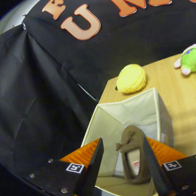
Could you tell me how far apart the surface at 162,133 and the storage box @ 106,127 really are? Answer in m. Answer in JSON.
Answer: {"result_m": 0.204}
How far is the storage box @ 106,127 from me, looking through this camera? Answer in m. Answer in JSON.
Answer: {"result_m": 0.331}
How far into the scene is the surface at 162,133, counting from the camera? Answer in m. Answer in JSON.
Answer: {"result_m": 0.148}
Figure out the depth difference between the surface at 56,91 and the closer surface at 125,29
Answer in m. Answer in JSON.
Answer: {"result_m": 0.364}
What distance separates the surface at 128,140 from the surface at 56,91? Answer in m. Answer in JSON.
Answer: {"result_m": 0.767}
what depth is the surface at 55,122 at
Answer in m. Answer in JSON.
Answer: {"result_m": 0.790}
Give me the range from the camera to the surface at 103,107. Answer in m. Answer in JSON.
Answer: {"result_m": 0.327}
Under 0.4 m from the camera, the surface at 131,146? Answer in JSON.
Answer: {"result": true}
